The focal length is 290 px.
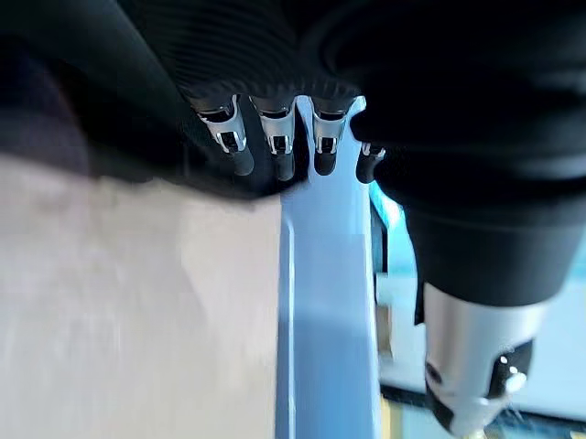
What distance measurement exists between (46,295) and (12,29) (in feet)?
0.330

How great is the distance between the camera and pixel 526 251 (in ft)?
0.212

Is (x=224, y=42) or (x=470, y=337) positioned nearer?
(x=224, y=42)

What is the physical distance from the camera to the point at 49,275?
0.373 feet

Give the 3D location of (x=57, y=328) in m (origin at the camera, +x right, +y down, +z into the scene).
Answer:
(-0.096, 0.037, 0.114)

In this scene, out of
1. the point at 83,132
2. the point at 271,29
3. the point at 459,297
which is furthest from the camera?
the point at 83,132

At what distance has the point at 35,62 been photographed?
113 mm

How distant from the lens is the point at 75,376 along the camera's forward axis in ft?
0.387

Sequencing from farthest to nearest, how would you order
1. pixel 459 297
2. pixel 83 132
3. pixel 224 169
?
pixel 224 169
pixel 83 132
pixel 459 297

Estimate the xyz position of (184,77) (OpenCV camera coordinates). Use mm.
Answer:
(-32, -44, 80)

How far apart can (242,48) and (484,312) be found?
0.095 m

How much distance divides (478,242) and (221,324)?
0.559 ft

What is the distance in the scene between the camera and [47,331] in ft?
0.364

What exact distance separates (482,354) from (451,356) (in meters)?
0.011

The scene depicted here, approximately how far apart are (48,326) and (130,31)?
0.124m

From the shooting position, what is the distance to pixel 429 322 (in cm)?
10.3

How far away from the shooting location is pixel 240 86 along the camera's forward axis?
8.1cm

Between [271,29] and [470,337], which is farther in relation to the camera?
[470,337]

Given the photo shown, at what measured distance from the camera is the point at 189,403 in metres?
0.167

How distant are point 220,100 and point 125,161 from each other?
3.06 inches

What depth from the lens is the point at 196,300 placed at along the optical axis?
17.8cm

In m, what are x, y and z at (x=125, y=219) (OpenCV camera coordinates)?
(-0.086, -0.008, 0.143)

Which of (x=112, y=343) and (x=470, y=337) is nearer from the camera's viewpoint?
(x=470, y=337)
